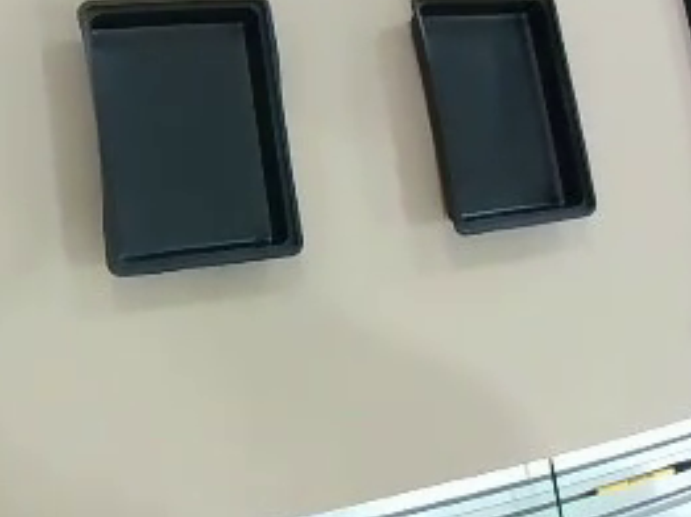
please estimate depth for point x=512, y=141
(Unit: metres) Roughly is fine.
Roughly 0.78 m.
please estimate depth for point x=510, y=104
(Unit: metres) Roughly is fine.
Roughly 0.78 m.
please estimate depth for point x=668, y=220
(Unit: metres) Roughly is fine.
Roughly 0.85 m.
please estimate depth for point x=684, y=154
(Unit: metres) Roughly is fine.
Roughly 0.86 m.
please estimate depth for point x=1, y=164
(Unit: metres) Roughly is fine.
Roughly 0.61 m.
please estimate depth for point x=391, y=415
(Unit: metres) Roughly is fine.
Roughly 0.72 m.
